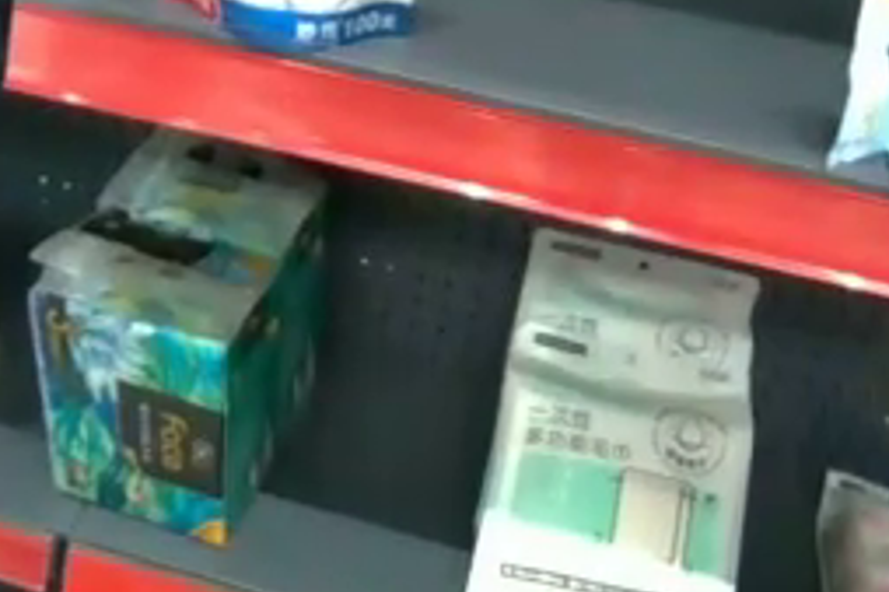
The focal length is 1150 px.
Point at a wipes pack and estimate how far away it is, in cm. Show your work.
Position in the image: (607, 555)
Edge pixels: (496, 441), (744, 486)
Size in pixels = √((744 - 496)² + (486 - 441)²) = 252 px
Physical size ≈ 17.3 cm
Depth = focal length × physical size / size in pixels = 1150 × 17.3 / 252 = 78.9 cm
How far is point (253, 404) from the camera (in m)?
0.786
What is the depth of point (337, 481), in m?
0.881
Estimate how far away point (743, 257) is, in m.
0.495
